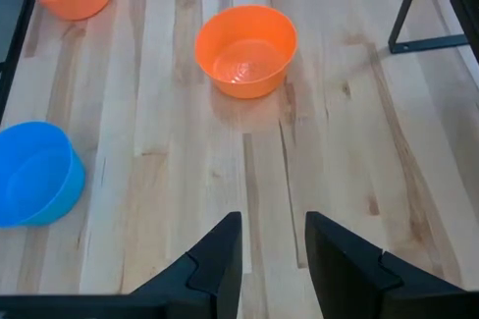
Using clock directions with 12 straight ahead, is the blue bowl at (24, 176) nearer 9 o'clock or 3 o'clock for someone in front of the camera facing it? 3 o'clock.
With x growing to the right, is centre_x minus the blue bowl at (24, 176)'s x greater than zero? Yes.
